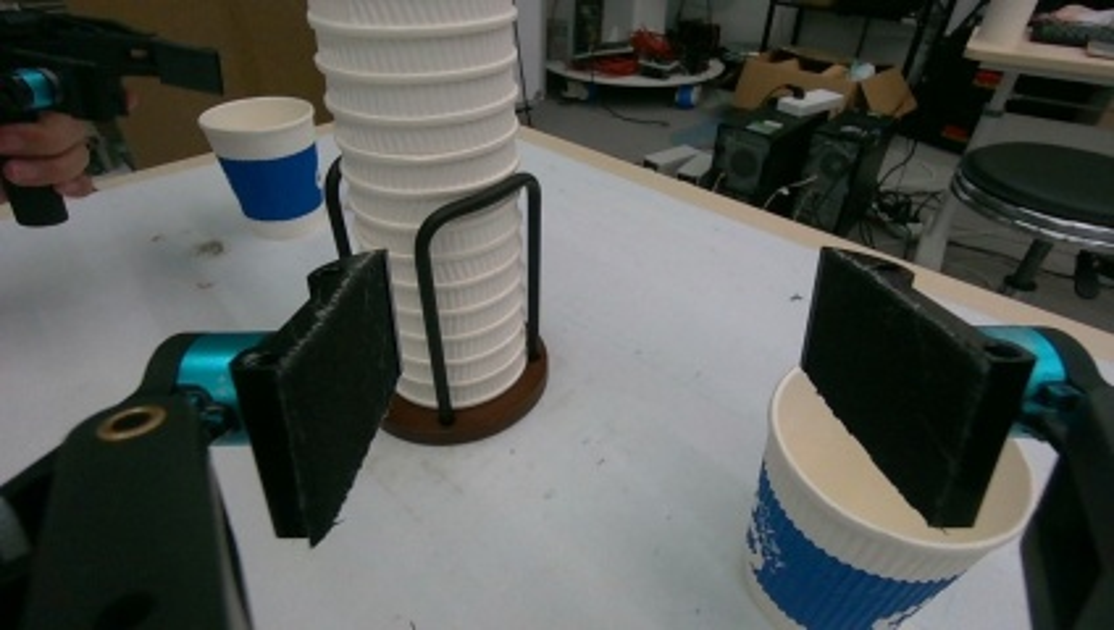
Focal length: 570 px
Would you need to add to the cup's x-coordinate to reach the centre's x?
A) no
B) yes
B
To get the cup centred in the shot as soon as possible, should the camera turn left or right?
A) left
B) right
A
